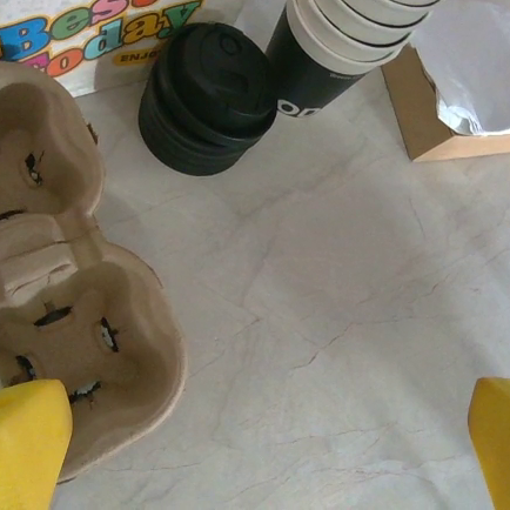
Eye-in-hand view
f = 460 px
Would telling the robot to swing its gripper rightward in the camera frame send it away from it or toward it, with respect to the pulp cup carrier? away from it
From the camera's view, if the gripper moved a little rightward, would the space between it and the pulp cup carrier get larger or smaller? larger
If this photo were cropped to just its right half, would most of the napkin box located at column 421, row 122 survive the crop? yes
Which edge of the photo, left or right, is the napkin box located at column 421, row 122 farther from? left
